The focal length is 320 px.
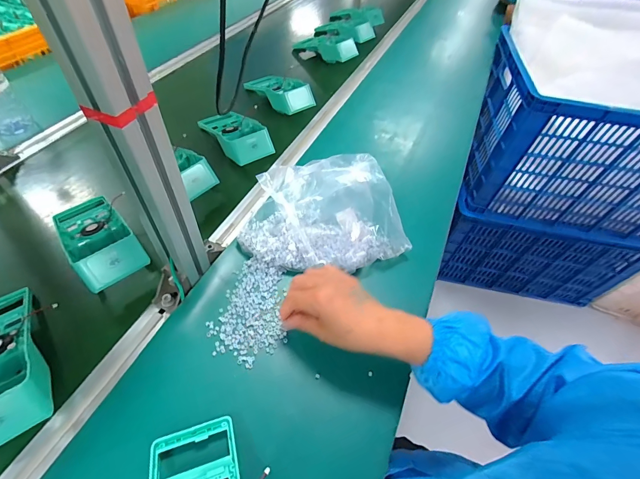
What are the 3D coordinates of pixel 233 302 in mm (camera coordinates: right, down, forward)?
(-116, 85, 430)

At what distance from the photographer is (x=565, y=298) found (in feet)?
4.512

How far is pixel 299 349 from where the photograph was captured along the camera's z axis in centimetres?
40.2

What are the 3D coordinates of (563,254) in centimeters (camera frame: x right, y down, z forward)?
(86.0, 5.5, 118.2)

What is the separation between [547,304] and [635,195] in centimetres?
60.6

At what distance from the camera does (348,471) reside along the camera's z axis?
0.345 meters

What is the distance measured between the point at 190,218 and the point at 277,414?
242 mm

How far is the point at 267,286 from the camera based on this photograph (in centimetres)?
45.3

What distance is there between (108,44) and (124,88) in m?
0.029

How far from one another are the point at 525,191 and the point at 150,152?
3.413 ft

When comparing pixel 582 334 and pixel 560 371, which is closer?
pixel 560 371

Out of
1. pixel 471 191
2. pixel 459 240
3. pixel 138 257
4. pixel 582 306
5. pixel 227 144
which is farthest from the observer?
pixel 582 306

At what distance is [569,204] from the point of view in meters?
0.998

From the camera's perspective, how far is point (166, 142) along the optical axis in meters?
0.292

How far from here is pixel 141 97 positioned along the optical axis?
24.7cm

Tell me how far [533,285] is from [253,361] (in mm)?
1321

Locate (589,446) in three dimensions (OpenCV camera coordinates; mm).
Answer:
(159, 122, 199)

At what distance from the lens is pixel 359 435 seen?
36.4 cm

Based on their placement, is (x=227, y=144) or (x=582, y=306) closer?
(x=227, y=144)

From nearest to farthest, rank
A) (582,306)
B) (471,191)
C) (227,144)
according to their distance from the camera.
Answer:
(227,144) → (471,191) → (582,306)

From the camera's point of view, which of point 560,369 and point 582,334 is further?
point 582,334

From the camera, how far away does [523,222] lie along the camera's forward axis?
108.7cm

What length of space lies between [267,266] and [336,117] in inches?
16.88
